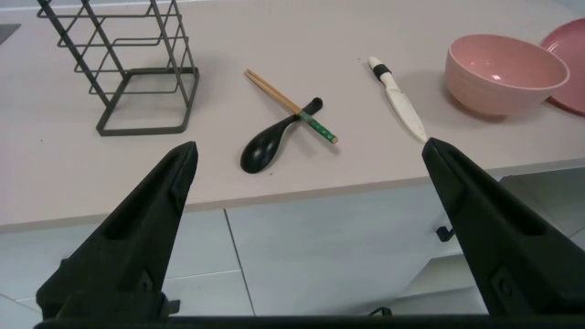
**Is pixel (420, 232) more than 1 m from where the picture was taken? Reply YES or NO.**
NO

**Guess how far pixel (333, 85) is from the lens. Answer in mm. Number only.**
486

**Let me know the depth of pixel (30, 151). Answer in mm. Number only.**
388

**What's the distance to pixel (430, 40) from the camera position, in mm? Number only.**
603

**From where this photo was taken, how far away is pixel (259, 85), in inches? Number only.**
18.6

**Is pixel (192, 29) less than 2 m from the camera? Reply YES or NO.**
YES

